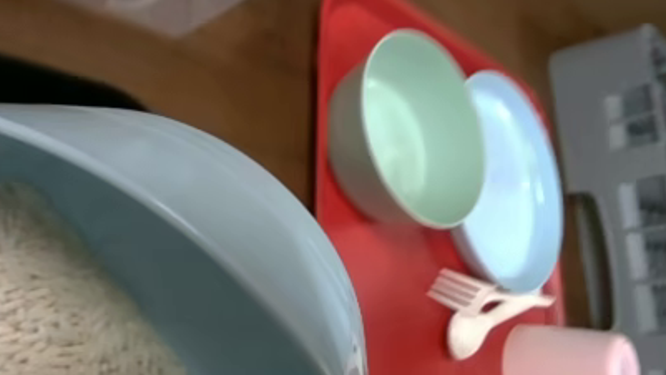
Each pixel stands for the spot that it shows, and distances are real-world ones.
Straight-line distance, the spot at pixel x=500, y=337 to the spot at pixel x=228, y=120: 11 in.
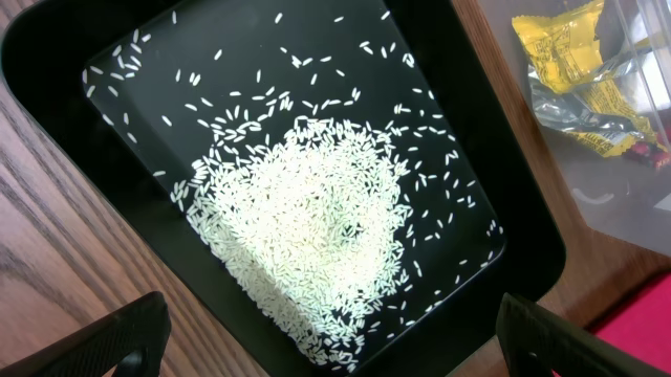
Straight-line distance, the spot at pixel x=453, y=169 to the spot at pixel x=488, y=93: 2 in.
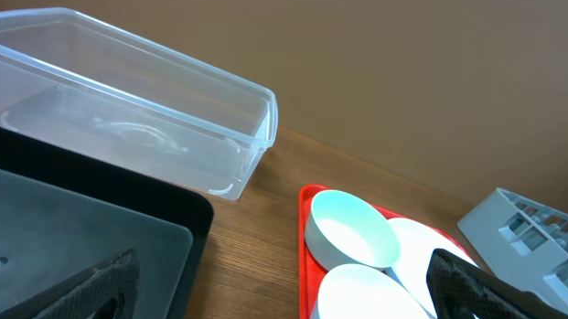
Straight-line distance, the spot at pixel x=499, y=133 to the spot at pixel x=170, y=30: 27 in.
